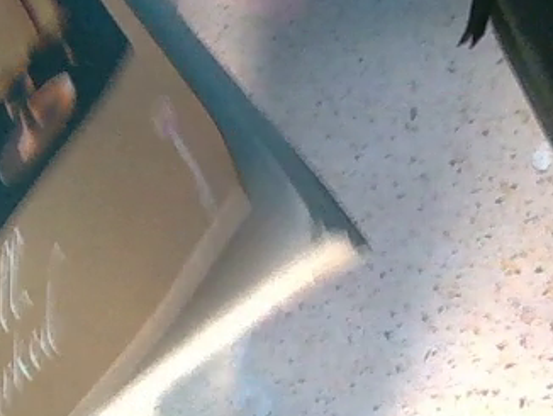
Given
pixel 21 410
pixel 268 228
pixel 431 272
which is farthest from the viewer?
pixel 431 272

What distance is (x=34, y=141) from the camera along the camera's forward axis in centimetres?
18.6

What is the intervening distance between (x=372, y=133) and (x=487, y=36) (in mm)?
74

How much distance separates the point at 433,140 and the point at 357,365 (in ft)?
0.407

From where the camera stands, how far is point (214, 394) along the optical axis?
0.469m

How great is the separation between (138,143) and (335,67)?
7.38 inches

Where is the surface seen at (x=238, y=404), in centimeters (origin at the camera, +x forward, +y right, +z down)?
(44.2, -2.6, 13.0)

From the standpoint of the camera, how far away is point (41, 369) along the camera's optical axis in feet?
0.549

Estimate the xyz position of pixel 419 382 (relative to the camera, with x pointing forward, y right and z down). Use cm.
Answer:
(30.4, 6.4, 7.9)

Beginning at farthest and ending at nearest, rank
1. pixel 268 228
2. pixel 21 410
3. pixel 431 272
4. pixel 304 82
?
pixel 304 82 > pixel 431 272 > pixel 21 410 > pixel 268 228

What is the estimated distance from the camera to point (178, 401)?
0.519 metres

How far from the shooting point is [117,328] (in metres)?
0.154

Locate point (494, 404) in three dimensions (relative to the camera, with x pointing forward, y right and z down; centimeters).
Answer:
(27.2, 8.7, 7.9)

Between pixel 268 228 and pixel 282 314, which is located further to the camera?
pixel 282 314

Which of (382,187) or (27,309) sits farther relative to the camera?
(382,187)

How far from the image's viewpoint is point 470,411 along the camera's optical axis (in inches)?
11.09

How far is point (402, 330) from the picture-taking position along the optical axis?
310 millimetres

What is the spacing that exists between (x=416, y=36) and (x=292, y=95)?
9.1cm

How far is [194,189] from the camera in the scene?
147 mm

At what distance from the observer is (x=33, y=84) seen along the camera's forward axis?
0.191 meters

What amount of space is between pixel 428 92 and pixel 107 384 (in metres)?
0.187

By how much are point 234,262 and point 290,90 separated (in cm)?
22.8

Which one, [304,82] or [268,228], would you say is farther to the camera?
[304,82]
